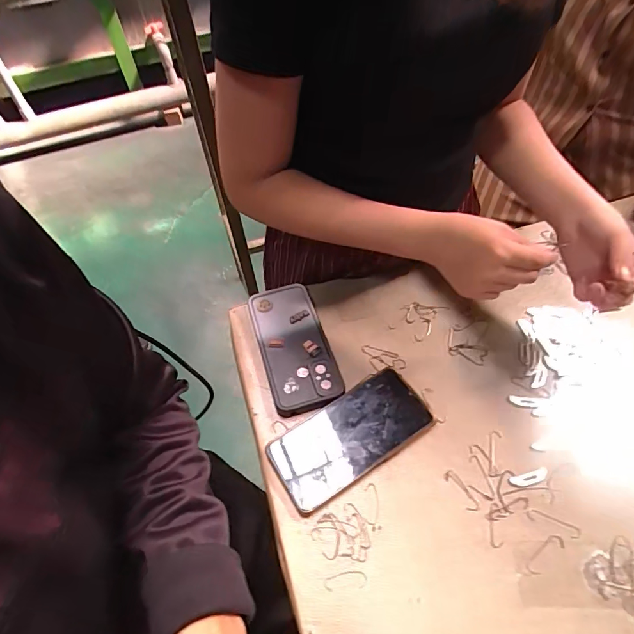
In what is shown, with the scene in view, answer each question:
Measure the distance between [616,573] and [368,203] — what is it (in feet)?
1.28

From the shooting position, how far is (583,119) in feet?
2.38

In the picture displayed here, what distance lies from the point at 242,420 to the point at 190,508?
96.2cm

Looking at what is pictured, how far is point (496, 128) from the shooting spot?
1.760 ft

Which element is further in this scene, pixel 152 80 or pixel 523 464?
pixel 152 80

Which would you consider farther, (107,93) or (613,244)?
(107,93)

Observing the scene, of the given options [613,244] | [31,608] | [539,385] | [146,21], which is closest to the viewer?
[31,608]

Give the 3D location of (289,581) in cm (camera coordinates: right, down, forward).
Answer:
(-2.5, 23.1, 35.6)

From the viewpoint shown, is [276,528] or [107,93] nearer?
[276,528]

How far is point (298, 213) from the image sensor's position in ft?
1.33

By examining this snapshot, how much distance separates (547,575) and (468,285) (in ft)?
0.84

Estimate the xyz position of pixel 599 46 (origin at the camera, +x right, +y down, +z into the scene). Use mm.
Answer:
(460, -443, 667)

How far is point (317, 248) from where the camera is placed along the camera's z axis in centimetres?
50.7

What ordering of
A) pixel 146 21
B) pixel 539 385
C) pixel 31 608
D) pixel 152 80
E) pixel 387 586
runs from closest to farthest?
1. pixel 31 608
2. pixel 387 586
3. pixel 539 385
4. pixel 146 21
5. pixel 152 80

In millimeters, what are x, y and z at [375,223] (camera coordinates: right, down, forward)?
(58, -94, 401)

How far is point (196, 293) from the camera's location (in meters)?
1.59

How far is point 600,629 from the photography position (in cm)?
33.0

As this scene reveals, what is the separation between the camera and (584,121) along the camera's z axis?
726mm

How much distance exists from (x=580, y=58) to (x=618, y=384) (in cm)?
57.3

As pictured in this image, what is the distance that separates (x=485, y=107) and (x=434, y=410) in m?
0.31

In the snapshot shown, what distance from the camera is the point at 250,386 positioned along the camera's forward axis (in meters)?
0.46

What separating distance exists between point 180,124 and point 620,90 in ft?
6.47

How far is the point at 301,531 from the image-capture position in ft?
1.23
